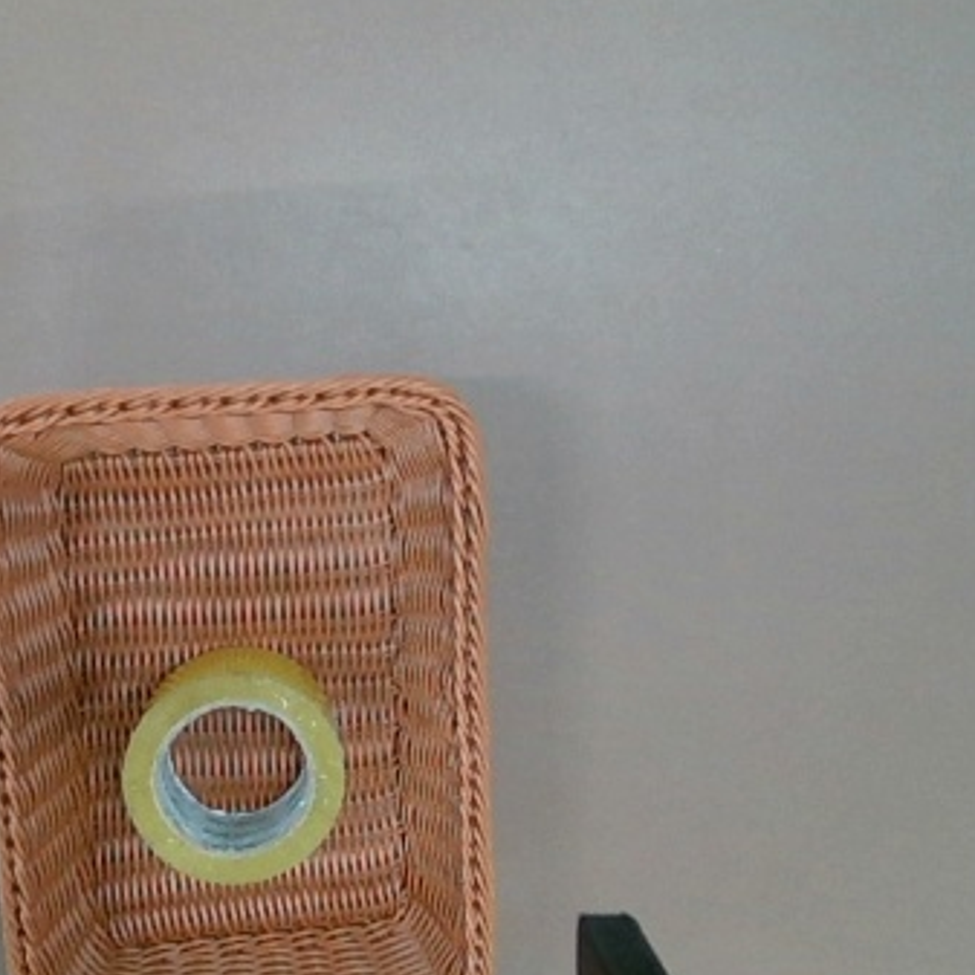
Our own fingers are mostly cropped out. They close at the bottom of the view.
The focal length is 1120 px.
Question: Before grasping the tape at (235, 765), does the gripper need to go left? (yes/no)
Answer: yes

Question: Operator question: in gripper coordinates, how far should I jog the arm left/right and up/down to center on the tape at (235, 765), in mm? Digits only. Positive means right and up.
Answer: -32, -116

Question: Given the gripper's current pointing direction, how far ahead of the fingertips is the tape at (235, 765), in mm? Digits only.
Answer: 429

